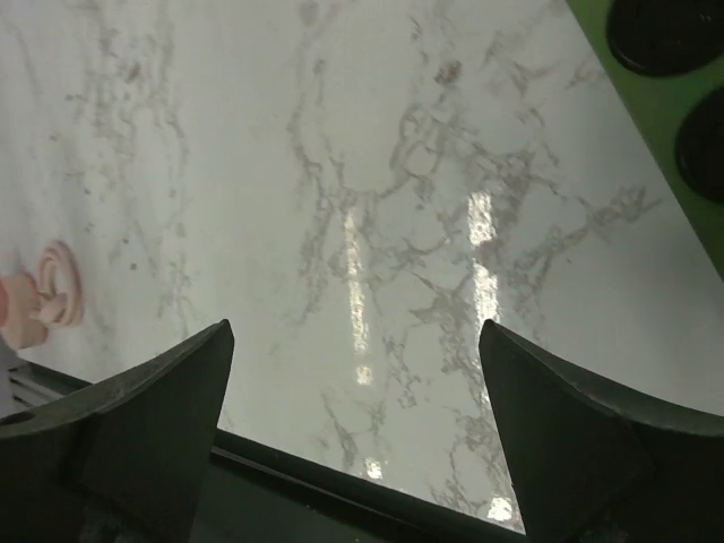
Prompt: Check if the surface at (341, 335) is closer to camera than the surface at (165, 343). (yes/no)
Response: yes

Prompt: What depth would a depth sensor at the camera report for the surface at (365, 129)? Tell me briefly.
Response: Looks like 23.5 centimetres.

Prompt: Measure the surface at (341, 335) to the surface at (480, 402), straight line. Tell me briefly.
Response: Estimated: 9.1 centimetres.

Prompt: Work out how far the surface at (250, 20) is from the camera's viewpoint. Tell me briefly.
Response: 27.1 centimetres or so.

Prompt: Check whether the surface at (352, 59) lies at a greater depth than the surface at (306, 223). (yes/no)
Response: no

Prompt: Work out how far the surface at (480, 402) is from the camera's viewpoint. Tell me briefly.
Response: Approximately 22.3 centimetres.

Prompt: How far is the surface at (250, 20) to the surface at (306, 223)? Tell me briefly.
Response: Looks like 13.0 centimetres.

